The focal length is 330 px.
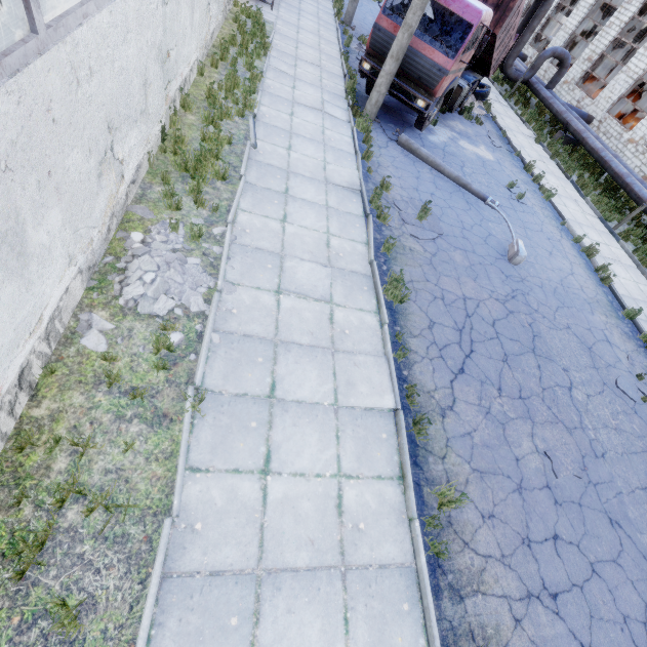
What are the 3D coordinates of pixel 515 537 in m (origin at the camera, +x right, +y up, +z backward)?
(2.84, -3.18, -4.85)

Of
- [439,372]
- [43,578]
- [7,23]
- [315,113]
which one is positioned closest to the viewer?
[43,578]

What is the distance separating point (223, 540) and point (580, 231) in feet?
51.8

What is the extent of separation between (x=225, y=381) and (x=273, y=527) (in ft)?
6.37

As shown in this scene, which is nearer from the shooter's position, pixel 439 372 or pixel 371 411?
pixel 371 411

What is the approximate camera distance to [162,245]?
5.58 metres

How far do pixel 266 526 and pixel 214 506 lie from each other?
2.13ft

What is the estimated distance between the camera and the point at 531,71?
2169 centimetres

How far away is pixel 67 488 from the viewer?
3.29 metres

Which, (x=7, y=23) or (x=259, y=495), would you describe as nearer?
(x=259, y=495)

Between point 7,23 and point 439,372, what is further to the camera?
point 7,23

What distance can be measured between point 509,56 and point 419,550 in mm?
28302

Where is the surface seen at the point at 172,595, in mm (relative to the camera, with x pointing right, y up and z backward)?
(-1505, -2712, -3270)

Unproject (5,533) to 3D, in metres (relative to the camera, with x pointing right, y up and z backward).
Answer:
(-3.02, -2.00, -3.12)

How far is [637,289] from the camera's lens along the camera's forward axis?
11622mm

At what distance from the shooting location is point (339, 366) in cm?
545

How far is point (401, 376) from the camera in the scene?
580cm

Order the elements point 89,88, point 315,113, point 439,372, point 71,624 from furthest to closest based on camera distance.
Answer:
point 315,113
point 439,372
point 89,88
point 71,624

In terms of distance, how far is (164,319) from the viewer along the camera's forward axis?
16.0 ft

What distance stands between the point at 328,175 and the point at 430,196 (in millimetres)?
3442

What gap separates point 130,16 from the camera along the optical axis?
454 cm

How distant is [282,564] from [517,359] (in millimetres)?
6154

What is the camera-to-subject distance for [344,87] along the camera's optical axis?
12743 mm
